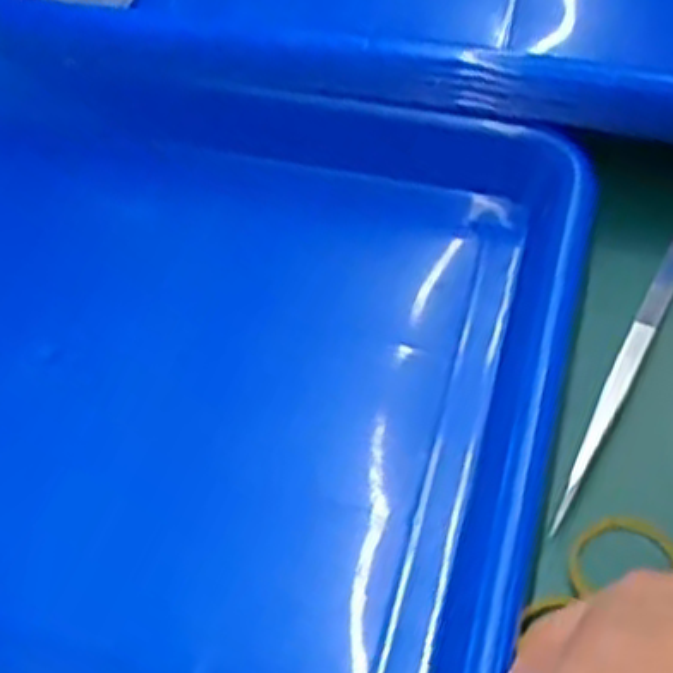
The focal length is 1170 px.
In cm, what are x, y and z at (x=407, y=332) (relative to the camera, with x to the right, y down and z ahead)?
(2.5, -0.2, 40.5)

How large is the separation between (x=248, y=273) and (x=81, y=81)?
103 millimetres

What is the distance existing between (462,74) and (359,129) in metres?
0.044

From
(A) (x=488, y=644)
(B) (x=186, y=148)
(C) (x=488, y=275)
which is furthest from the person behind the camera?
(B) (x=186, y=148)

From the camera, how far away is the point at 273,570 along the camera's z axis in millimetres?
364

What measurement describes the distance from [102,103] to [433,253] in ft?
0.466

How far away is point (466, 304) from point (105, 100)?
16.3 centimetres

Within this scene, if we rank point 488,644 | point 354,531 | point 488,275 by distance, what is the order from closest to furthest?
point 488,644 < point 354,531 < point 488,275

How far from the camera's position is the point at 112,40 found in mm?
445

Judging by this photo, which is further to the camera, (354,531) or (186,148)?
(186,148)

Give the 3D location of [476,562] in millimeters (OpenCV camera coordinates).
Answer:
(39, 63, 331)

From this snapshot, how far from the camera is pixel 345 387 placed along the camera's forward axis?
398 mm

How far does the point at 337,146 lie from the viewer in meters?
0.441

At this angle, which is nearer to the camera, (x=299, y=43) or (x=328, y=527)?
(x=328, y=527)

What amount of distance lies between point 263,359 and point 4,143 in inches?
5.42

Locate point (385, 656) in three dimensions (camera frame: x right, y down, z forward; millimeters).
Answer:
(14, 88, 330)

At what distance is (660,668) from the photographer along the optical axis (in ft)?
0.590

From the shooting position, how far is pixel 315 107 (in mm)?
438

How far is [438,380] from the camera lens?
1.276 feet

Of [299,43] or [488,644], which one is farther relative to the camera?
[299,43]

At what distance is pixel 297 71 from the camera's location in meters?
0.435

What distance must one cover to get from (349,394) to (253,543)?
0.060 m

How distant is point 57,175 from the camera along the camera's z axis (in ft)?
1.451
